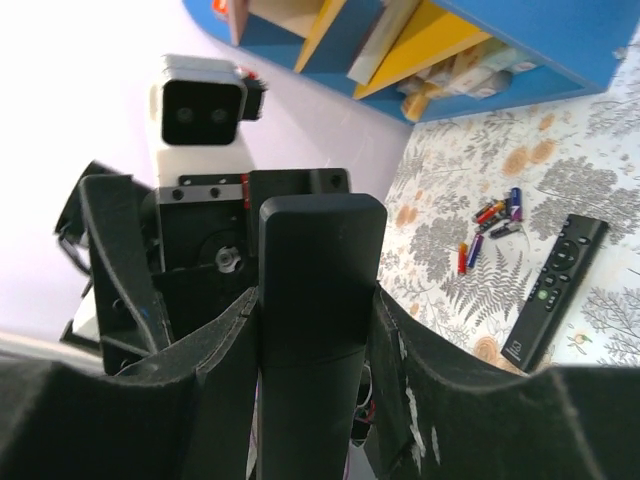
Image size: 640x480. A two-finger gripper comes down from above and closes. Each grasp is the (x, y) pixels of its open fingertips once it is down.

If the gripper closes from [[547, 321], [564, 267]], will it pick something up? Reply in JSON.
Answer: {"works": false, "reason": "too_narrow"}

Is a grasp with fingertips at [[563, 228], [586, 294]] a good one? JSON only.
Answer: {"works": true}

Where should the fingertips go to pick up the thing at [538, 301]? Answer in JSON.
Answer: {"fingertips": [[530, 276], [572, 339]]}

